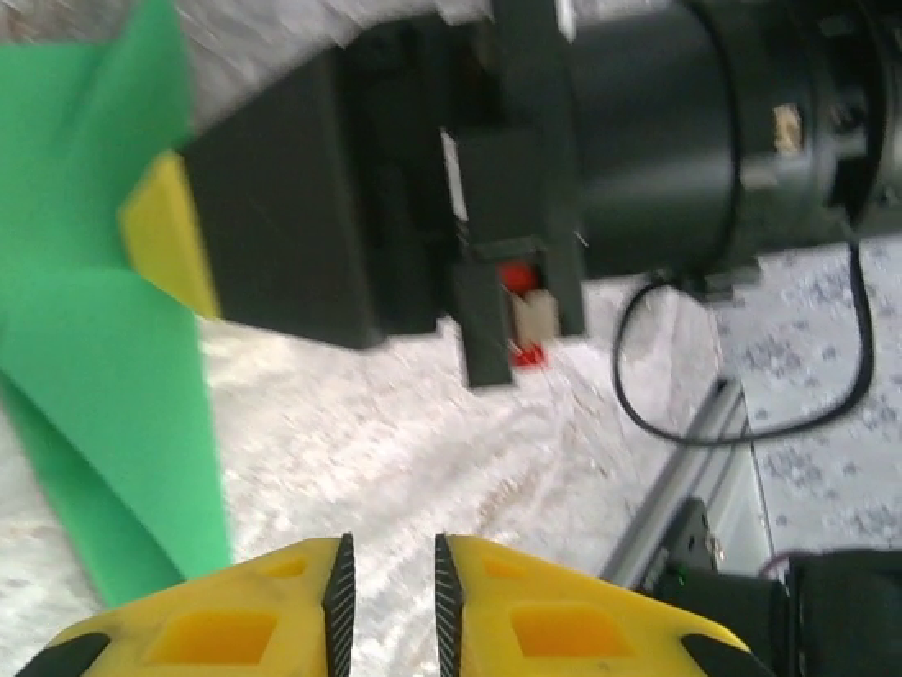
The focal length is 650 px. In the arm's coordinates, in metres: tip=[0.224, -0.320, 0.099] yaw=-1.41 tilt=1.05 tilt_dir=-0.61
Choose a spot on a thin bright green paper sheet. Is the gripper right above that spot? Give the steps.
Thin bright green paper sheet: at (22, 143)
Spot straight below the gripper: (108, 536)
Gap right in the picture ≈ -0.031 m
Gap up in the picture ≈ 0.085 m
Picture right, in the arm's axes = (cos(yaw), sin(yaw)) = (cos(-1.41), sin(-1.41)) = (0.160, -0.987)
Picture up, in the arm's axes = (-sin(yaw), cos(yaw)) = (0.987, 0.160)
Move = gap right × picture right + gap up × picture up = -0.031 × (0.160, -0.987) + 0.085 × (0.987, 0.160) = (0.079, 0.044) m
Goal = tip + move = (0.224, -0.320) + (0.079, 0.044) = (0.303, -0.276) m
Length of the move = √(0.079² + 0.044²) = 0.090 m
Lined up (within 0.02 m)? 0.090 ≥ 0.02, so no
